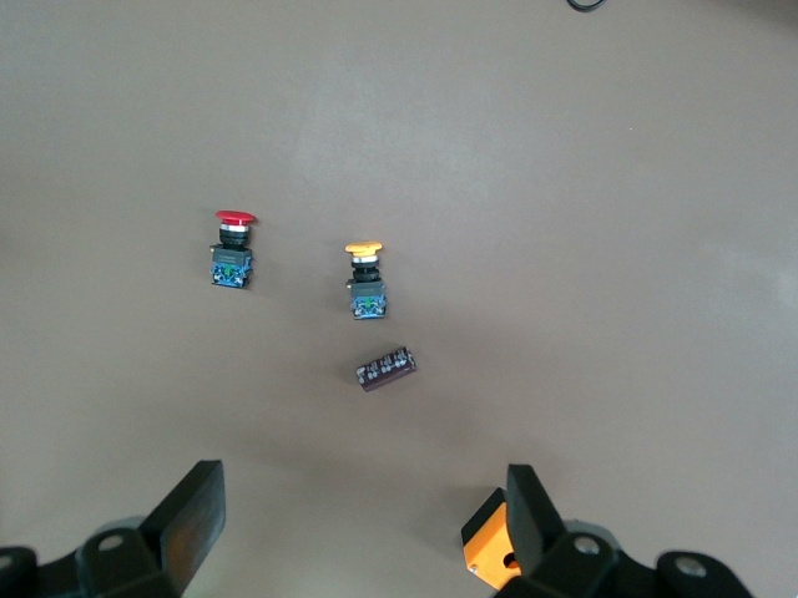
Horizontally, the red-capped button at column 240, row 218 is offset from the gripper to the left.
Along the gripper's pointing direction, the red-capped button at column 240, row 218 lies ahead of the fingertips by 0.348 m.
The vertical component of the red-capped button at column 240, row 218's offset from the gripper axis, in the wrist image, is 0.105 m up.
